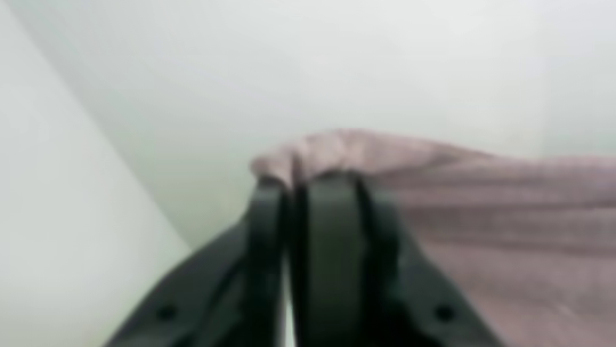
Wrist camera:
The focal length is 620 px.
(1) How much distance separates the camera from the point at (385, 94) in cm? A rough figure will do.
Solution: 66 cm
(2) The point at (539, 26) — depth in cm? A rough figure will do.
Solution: 58 cm
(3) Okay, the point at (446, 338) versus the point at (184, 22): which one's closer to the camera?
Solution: the point at (446, 338)
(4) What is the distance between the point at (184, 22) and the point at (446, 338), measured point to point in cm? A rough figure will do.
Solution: 63 cm
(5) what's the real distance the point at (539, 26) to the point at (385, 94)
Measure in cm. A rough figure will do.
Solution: 16 cm
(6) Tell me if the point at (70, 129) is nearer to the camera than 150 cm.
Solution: yes
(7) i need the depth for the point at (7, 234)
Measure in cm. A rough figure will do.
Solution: 63 cm
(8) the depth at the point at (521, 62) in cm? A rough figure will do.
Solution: 60 cm
